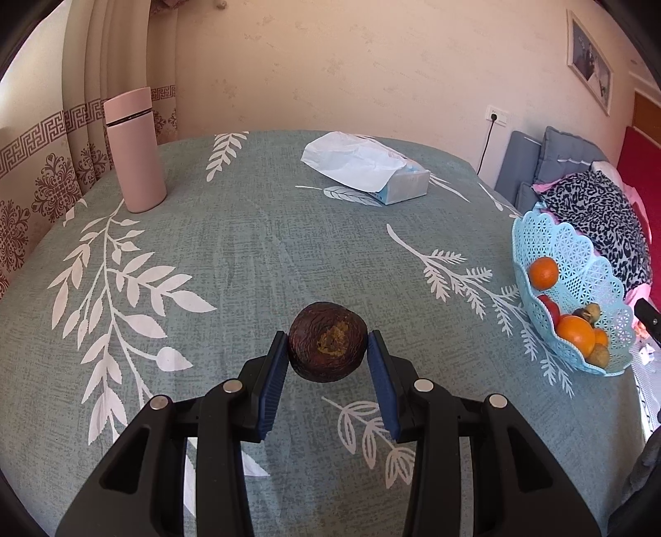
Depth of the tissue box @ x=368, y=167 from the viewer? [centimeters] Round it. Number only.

28

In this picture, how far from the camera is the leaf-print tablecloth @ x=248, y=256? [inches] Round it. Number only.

9

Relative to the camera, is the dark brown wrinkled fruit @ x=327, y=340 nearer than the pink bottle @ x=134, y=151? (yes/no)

yes

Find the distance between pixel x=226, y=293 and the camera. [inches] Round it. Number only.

7

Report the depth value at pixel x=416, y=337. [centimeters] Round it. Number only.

18

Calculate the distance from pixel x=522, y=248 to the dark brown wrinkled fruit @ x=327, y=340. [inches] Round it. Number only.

10

